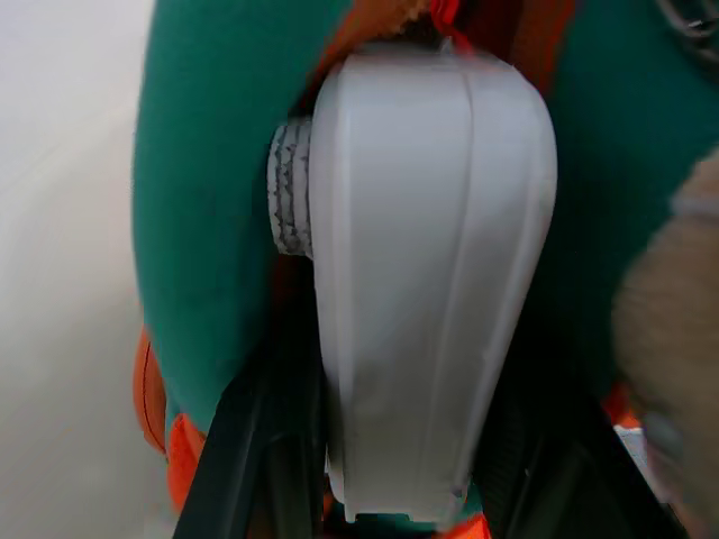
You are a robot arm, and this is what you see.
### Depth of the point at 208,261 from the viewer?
Approximately 2.6 inches

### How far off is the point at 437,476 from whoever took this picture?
Approximately 2.9 inches

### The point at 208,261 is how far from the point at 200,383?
Approximately 0.8 inches

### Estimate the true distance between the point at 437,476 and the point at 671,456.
Approximately 1.4 inches

